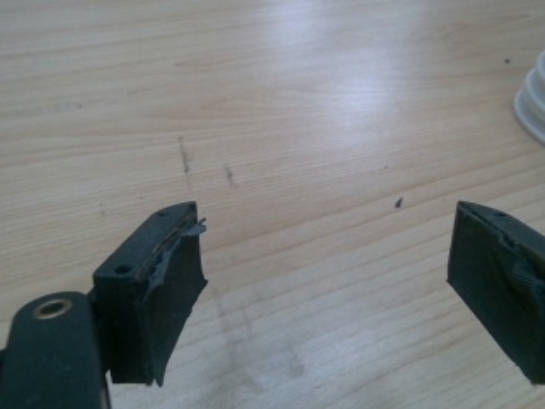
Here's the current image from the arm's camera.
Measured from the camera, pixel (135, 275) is 69 millimetres away.
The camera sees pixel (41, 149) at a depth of 211 millimetres.
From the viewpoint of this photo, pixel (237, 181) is 197 millimetres away.
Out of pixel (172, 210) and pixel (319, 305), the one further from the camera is pixel (319, 305).
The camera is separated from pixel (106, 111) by 233 millimetres.
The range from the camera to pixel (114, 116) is 230 millimetres.
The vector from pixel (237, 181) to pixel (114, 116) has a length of 95 millimetres.
